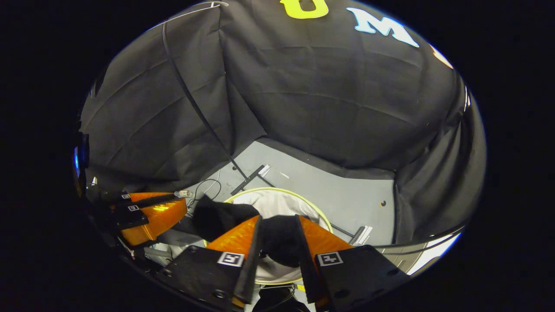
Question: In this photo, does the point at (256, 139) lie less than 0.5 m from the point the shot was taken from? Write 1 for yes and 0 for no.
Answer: 0

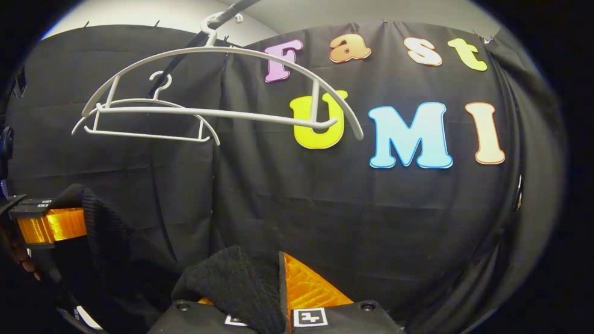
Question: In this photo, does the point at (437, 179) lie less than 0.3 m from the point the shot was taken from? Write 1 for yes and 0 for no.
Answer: 0

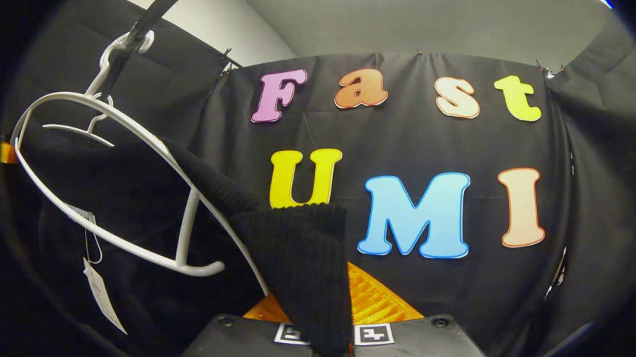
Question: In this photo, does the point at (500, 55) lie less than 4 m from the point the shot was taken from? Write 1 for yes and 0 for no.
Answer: 1

